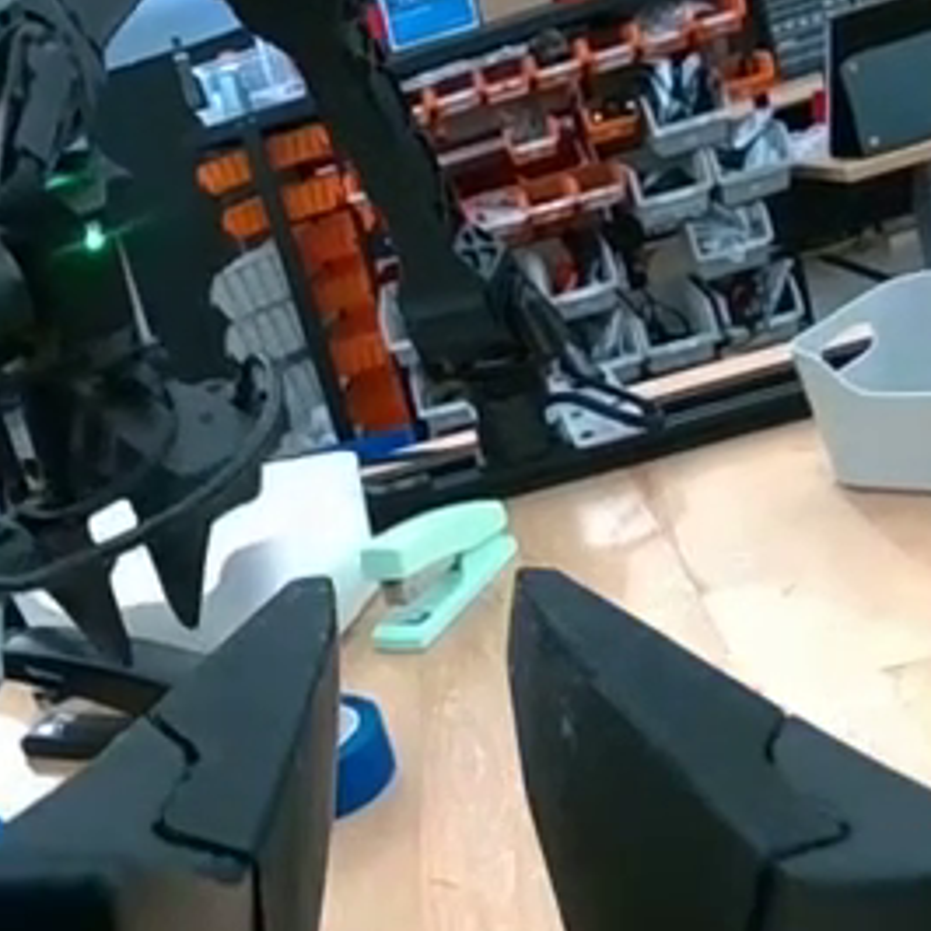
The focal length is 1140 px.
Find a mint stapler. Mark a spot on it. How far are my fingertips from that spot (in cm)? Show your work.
Where the fingertips would meet: at (420, 618), depth ~ 10.9 cm
Mint stapler: at (432, 558), depth ~ 60.4 cm
Ahead = object depth - fingertip depth = 60.4 - 10.9 = 49.5 cm
Right of the fingertips ~ 5.4 cm
Down from the fingertips ~ 5.2 cm
Straight-line distance = sqrt(ahead**2 + right**2 + down**2) = sqrt(49.5**2 + 5.4**2 + 5.2**2) = 50.1 cm
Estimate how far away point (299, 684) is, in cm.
7.9
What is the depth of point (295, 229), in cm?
279.0
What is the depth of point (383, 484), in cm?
80.3
